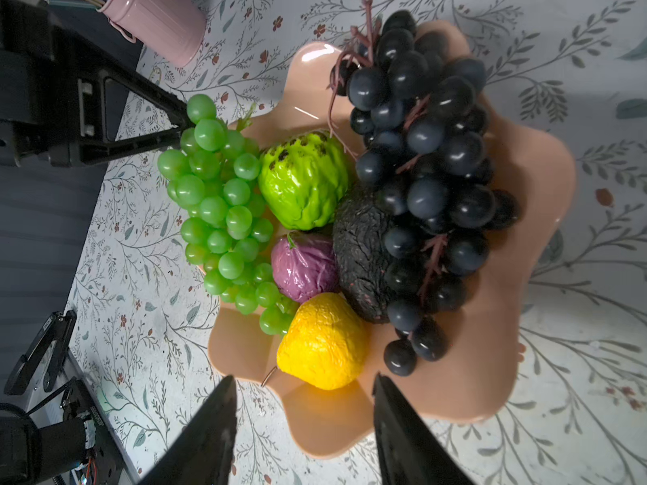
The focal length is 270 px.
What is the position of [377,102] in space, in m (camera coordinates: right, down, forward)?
(0.026, -0.065, 0.135)

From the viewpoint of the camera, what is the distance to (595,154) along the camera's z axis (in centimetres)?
16.6

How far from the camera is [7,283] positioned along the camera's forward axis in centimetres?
49.3

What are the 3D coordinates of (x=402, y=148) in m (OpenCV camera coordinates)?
(0.042, -0.047, 0.149)

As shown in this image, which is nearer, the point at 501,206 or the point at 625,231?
the point at 501,206

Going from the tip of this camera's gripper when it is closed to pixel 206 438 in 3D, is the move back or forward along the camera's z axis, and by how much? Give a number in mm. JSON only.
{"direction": "back", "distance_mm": 28}

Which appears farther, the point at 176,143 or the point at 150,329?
the point at 150,329

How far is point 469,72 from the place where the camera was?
12.8 centimetres

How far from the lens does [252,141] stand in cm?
19.0

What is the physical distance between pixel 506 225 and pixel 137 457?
0.471m

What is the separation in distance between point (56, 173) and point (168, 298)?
40.6 cm

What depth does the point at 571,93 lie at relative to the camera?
0.175 m

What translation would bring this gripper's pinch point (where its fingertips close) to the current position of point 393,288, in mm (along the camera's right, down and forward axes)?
(42, -26, 54)

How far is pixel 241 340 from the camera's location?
0.213m

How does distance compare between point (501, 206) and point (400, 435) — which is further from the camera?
point (501, 206)

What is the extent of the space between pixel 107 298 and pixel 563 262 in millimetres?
587

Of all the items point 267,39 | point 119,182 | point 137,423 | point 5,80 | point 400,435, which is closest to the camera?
point 400,435

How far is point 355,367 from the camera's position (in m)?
0.160

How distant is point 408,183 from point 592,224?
11.3 centimetres

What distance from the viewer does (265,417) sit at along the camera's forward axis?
0.827 ft

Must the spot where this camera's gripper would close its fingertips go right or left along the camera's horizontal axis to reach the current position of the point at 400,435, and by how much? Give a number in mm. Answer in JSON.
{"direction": "right", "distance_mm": 25}

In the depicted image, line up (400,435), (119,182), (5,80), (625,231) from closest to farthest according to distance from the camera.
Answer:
(400,435) < (5,80) < (625,231) < (119,182)

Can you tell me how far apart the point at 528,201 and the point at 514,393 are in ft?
0.361

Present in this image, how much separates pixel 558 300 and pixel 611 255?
0.109ft

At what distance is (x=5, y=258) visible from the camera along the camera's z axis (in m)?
0.483

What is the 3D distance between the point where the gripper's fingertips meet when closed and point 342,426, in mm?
79

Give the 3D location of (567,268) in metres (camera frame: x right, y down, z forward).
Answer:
(0.140, 0.014, 0.165)
